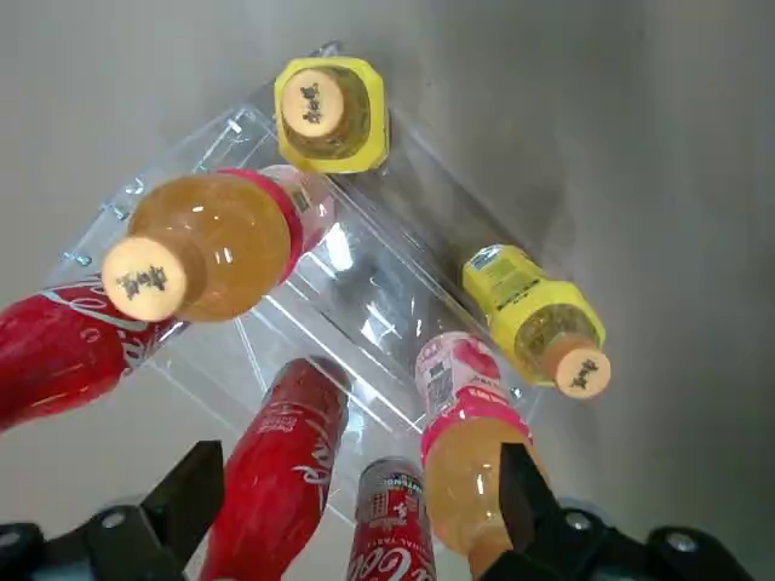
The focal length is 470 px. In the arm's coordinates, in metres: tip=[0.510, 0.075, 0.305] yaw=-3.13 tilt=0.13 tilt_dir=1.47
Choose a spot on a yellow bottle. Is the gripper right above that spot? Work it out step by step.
Yellow bottle: at (547, 329)
Spot straight below the gripper: (390, 270)
Offset right in the image ≈ 0.095 m
Offset up in the image ≈ 0.002 m
Image right, in the arm's axes = (cos(yaw), sin(yaw)) = (cos(-3.13), sin(-3.13)) = (-1.000, -0.012)
Image up, in the arm's axes = (-sin(yaw), cos(yaw)) = (0.012, -1.000)
Move = offset right × image right + offset up × image up = 0.095 × (-1.000, -0.012) + 0.002 × (0.012, -1.000) = (-0.095, -0.003) m
Target = tip + move = (0.510, 0.075) + (-0.095, -0.003) = (0.415, 0.072) m
Length of the move = √((-0.095)² + (-0.003)²) = 0.095 m
Lined up (within 0.02 m)? 0.095 ≥ 0.02, so no
